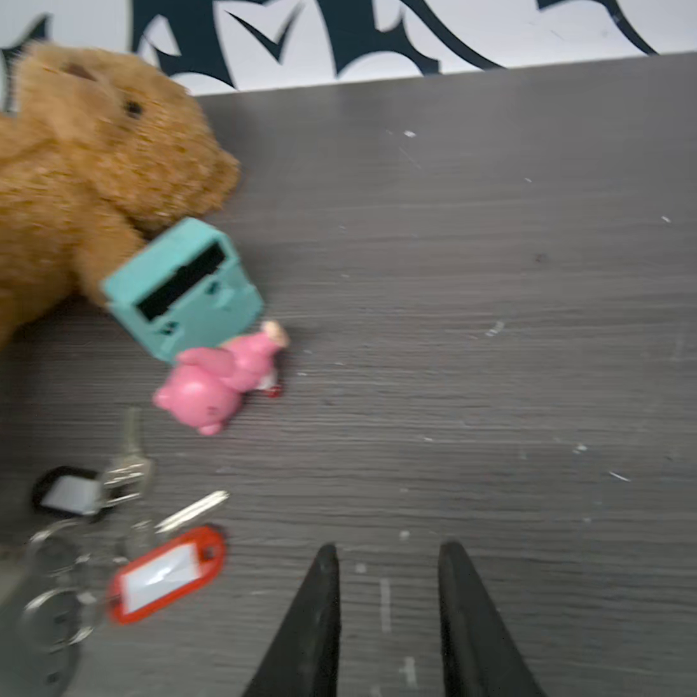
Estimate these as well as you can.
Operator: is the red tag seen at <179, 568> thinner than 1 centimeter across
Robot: nope
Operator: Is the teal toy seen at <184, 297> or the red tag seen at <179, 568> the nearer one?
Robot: the red tag
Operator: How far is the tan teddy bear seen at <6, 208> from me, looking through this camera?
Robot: 24.7 centimeters
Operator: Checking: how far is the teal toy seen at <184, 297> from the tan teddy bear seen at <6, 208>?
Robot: 12.6 centimeters
